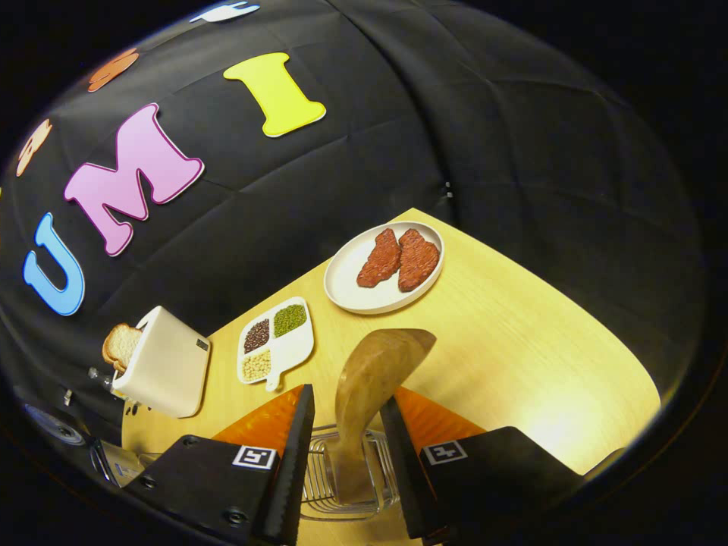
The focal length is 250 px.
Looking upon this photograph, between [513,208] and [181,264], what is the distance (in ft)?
3.04

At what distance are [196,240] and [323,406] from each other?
19.84 inches

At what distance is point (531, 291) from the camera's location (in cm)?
24.8

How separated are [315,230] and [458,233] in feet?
1.22

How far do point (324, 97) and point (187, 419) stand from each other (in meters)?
0.89

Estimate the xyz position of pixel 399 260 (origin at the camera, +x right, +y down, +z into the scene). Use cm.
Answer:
(5.5, -2.2, 38.0)

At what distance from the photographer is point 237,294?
1.949 ft

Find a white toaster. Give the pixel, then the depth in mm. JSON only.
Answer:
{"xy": [162, 364], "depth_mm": 290}

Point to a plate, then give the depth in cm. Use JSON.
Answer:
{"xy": [348, 292], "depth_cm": 38.3}

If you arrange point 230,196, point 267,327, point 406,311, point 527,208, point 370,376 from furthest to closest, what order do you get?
1. point 527,208
2. point 230,196
3. point 267,327
4. point 406,311
5. point 370,376

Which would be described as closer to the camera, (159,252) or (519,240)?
(159,252)

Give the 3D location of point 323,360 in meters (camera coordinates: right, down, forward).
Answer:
(-0.054, 0.136, 0.311)

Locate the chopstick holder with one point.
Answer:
[318,485]

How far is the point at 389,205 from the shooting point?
686mm

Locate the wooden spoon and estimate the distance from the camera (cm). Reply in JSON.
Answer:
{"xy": [378, 364], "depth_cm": 8.8}

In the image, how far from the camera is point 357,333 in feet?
1.07

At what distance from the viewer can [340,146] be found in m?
0.55

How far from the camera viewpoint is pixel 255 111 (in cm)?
40.9

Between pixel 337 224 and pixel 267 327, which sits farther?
pixel 337 224

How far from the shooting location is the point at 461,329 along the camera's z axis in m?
0.26

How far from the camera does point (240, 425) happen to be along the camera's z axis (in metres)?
0.08
